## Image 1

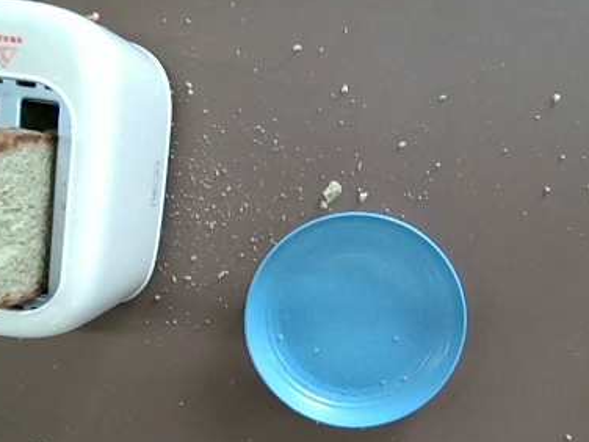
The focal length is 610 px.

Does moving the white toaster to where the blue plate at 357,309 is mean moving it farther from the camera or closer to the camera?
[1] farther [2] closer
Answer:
[1] farther
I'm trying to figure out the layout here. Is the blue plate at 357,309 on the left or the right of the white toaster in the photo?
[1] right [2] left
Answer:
[1] right
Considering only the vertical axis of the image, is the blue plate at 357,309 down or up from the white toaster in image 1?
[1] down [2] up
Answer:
[1] down
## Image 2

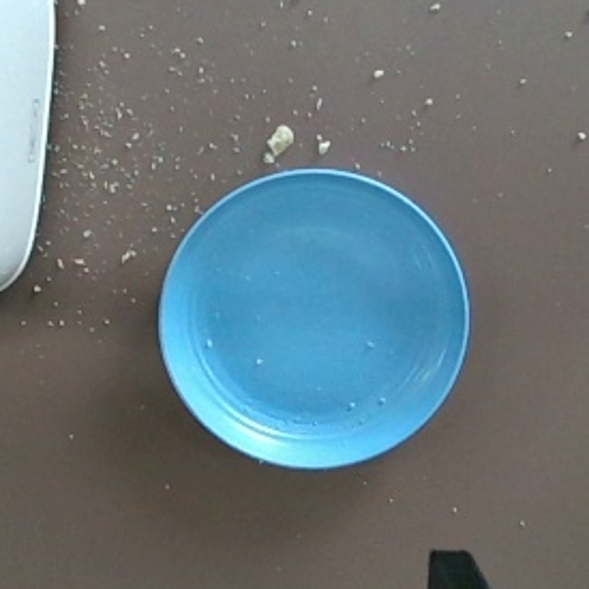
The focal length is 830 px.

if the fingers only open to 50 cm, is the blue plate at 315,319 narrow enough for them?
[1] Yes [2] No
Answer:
[1] Yes
